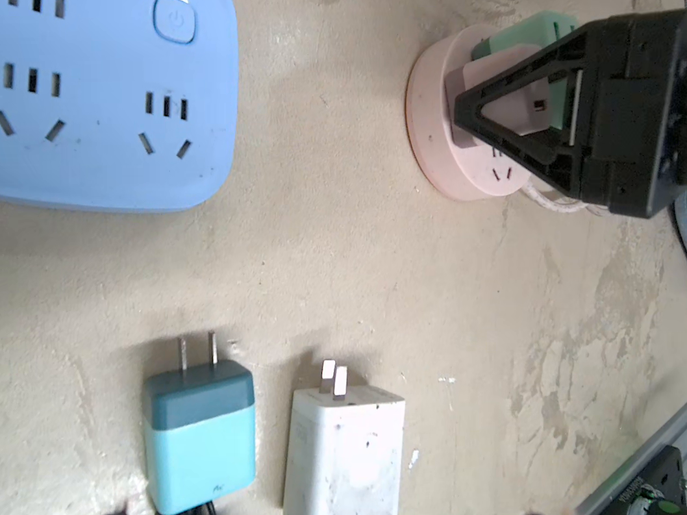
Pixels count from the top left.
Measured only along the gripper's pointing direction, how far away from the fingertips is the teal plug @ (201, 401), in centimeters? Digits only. 6.0
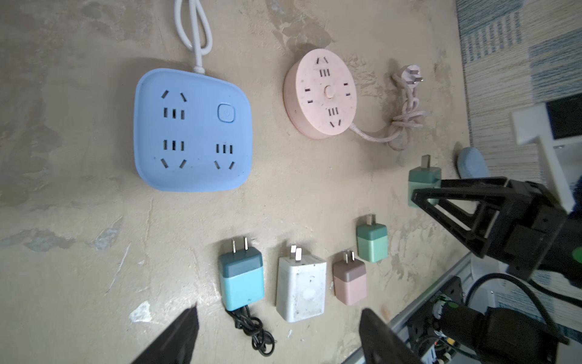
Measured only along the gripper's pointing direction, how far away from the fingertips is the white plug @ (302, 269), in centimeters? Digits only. 9.9
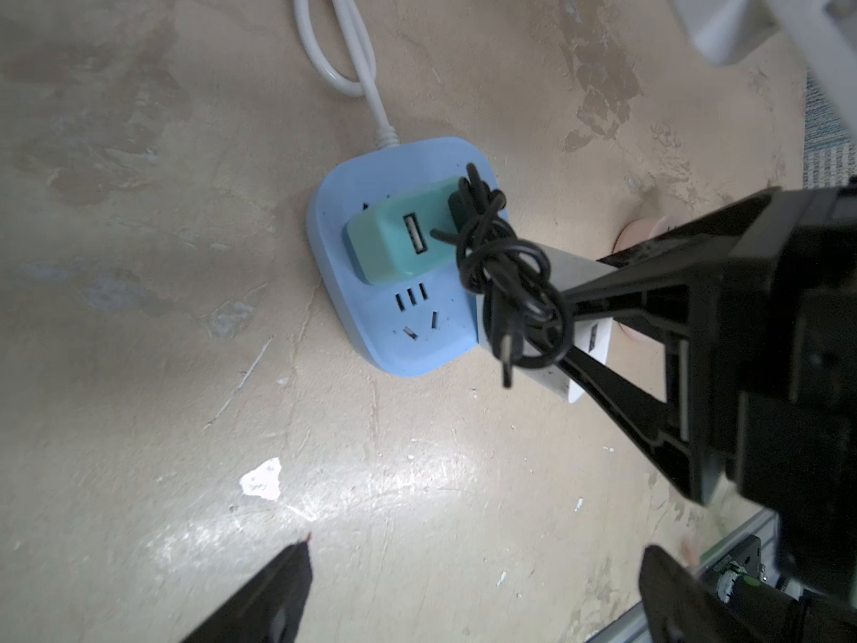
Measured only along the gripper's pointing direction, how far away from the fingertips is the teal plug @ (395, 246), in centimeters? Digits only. 6.9
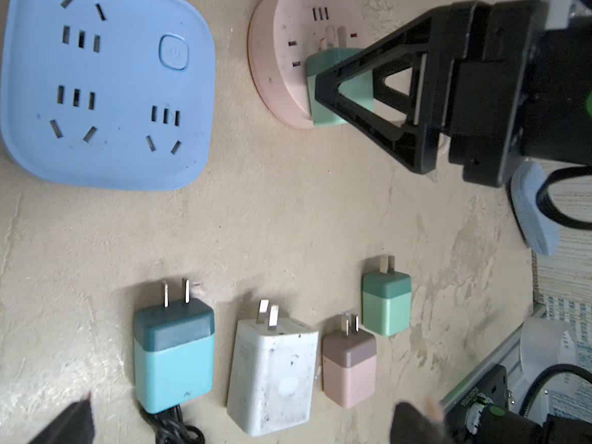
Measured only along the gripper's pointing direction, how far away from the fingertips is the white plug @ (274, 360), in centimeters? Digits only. 8.2
